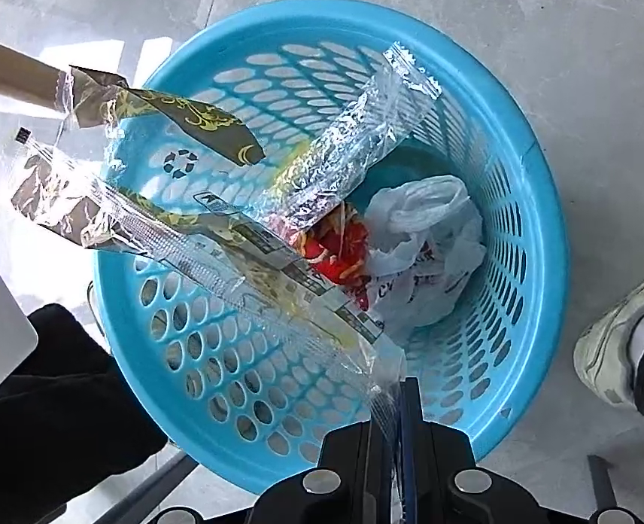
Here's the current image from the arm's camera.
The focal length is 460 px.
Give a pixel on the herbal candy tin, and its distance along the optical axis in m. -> herbal candy tin not found
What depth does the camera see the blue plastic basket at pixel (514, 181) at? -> about 0.194 meters
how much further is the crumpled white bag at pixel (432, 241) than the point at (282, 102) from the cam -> about 0.052 meters
